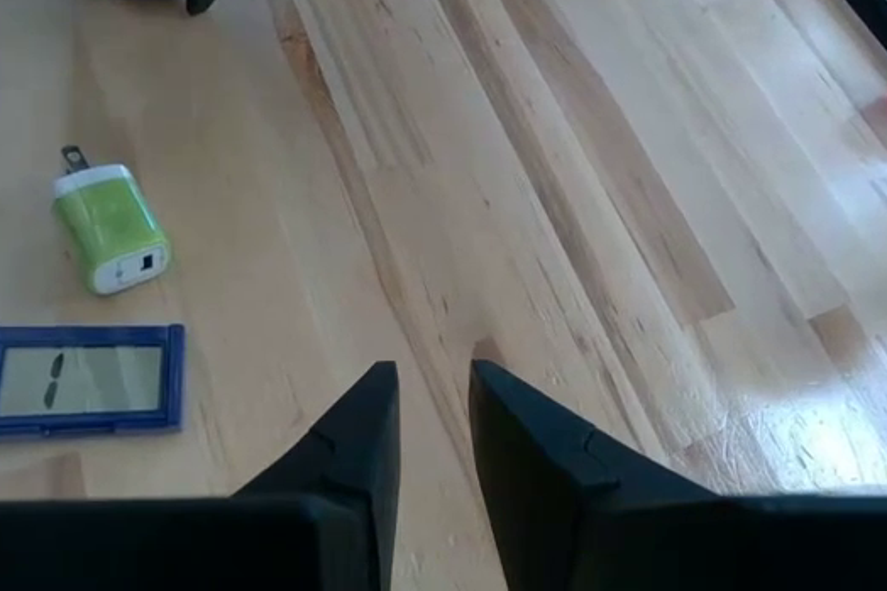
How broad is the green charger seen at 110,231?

26 millimeters

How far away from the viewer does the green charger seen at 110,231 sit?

181 millimeters

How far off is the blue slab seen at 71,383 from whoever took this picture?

174 millimeters

